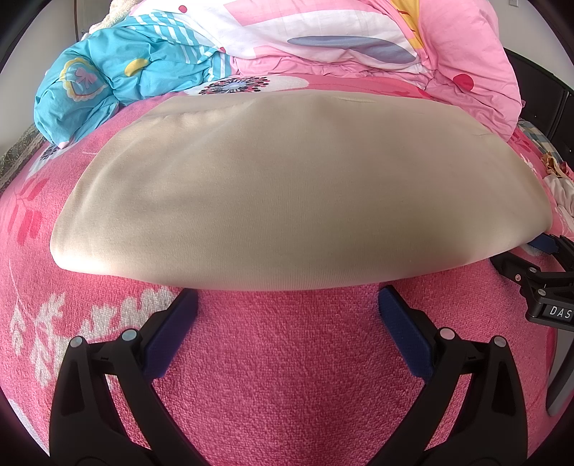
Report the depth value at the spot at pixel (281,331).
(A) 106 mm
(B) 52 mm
A

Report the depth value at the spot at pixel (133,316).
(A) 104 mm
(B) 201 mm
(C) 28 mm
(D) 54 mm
A

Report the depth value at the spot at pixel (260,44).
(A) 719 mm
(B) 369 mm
B

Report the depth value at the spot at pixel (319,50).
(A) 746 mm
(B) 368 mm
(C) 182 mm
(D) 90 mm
B

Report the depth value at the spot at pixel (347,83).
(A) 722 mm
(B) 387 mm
B

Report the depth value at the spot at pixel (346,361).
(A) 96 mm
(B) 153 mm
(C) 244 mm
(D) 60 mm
A

